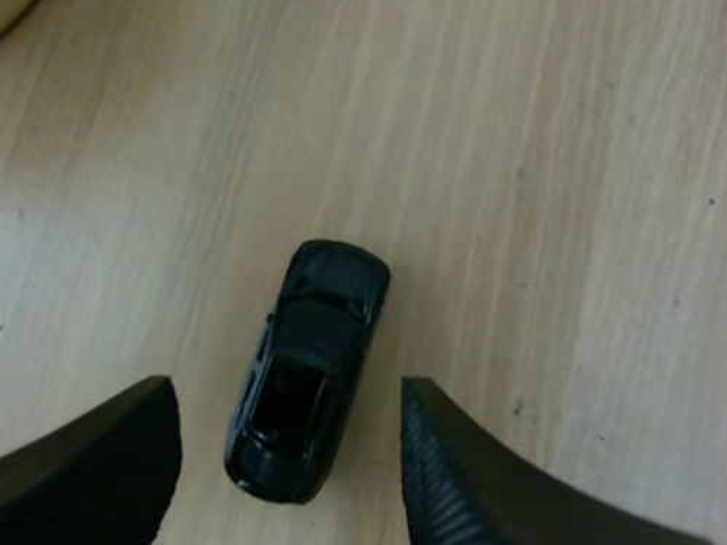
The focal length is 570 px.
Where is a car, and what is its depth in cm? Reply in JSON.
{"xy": [296, 395], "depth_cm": 13.9}
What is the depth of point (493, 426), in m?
0.154
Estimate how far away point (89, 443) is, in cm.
9.0
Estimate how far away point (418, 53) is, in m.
0.175
